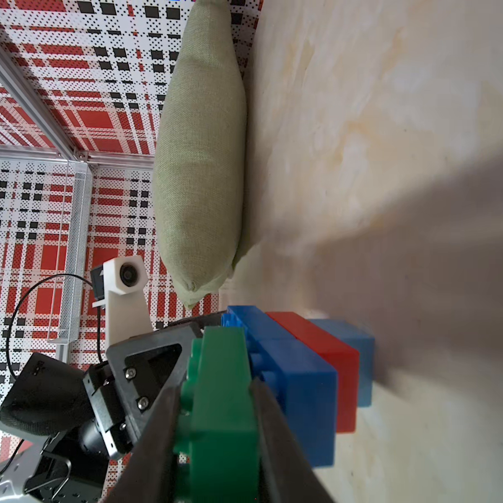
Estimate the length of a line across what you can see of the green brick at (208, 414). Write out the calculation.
True size: about 2.2 cm
Edges: (178, 414), (255, 414)
Size in the image = 255 - 178 = 77 px
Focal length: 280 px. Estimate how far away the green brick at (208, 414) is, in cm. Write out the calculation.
Depth = focal length * true size / size in the image = 280 * 2.2 / 77 = 8.0 cm
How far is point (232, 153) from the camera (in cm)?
39.7
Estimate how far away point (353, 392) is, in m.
0.113
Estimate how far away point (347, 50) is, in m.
0.171
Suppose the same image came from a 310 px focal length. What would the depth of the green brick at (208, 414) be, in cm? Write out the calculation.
Depth = focal length * true size / size in the image = 310 * 2.2 / 77 = 8.9 cm
